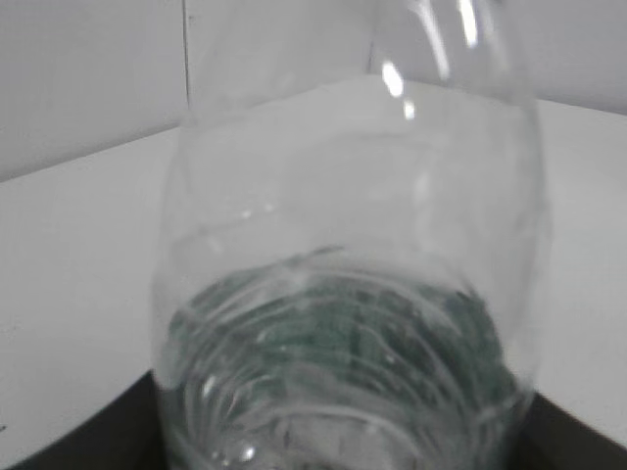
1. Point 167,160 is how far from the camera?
0.371 m
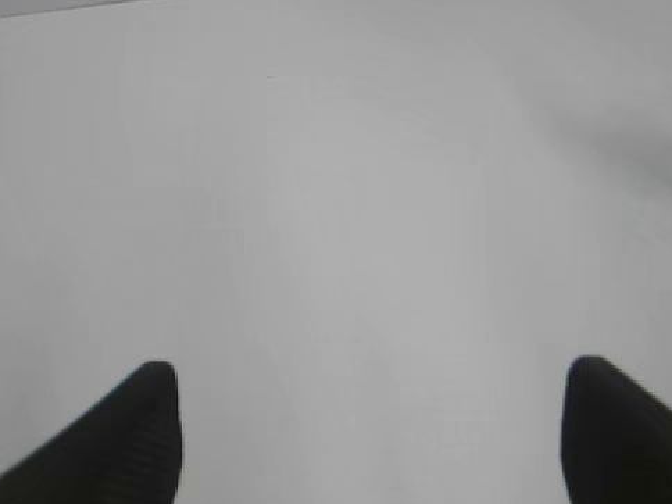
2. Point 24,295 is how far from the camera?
0.476 m
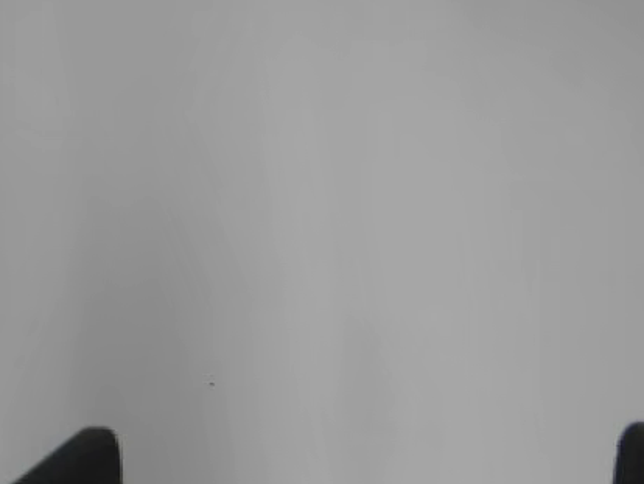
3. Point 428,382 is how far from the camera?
0.361 m
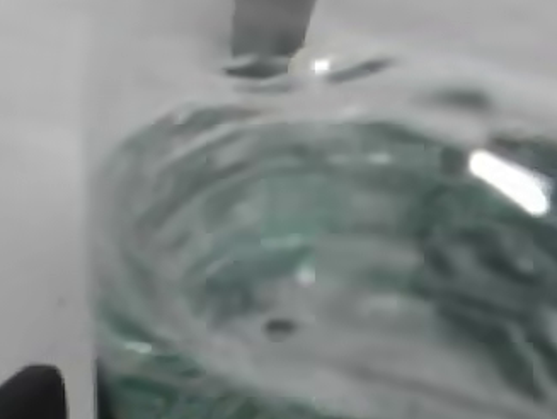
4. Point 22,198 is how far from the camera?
0.244 m
